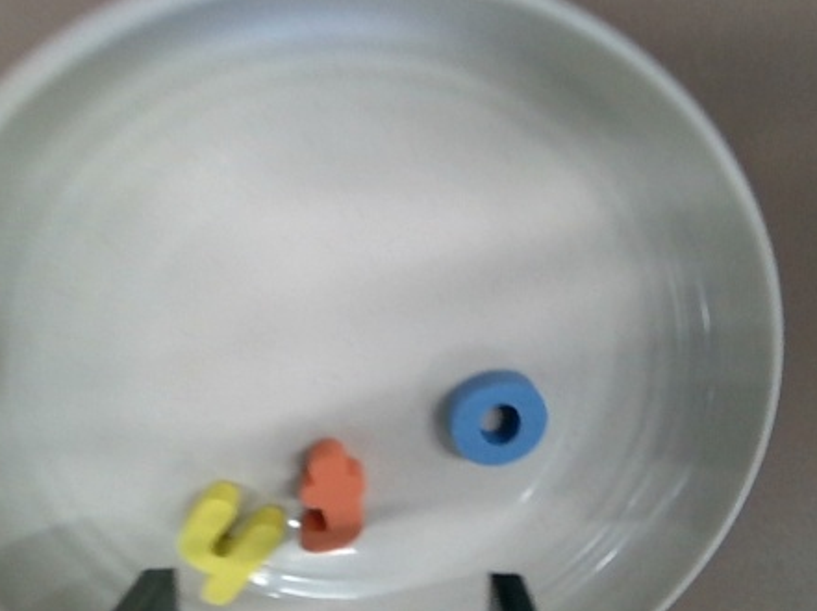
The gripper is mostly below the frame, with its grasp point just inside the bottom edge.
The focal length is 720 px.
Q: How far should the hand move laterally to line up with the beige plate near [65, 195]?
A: left: 56mm
